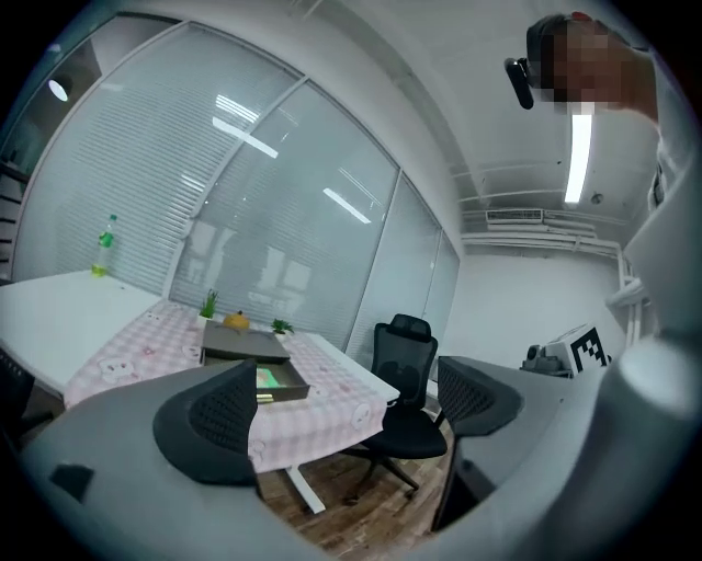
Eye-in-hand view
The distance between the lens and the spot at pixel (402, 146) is 5 ft.
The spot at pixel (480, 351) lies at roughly 7 ft from the camera.
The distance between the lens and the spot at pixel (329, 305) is 3 ft.
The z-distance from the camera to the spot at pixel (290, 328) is 2 ft.
